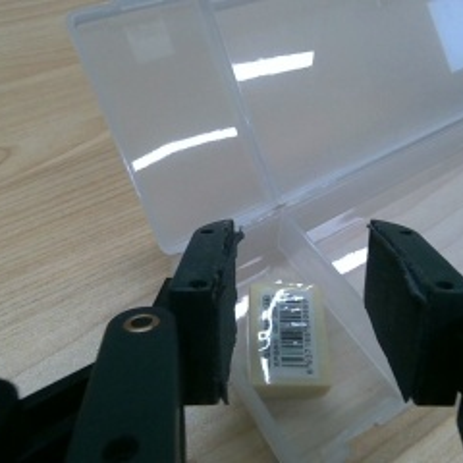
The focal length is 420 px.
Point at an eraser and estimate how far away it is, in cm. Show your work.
Position in the image: (290, 373)
Edges: (288, 284), (288, 396)
Size in pixels = 396 − 284 = 112 px
Actual size ≈ 3.3 cm
Depth = focal length × actual size / size in pixels = 420 × 3.3 / 112 = 12.4 cm
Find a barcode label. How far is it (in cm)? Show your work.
Position in the image: (286, 313)
Edges: (283, 290), (289, 377)
Size in pixels = √((289 − 283)² + (377 − 290)²) = 87 px
Actual size ≈ 2.6 cm
Depth = focal length × actual size / size in pixels = 420 × 2.6 / 87 = 12.6 cm
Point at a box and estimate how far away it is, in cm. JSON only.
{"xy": [313, 116], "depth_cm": 14.9}
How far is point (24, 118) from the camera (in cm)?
19.2
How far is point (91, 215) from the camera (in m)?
0.16
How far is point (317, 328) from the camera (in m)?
0.12
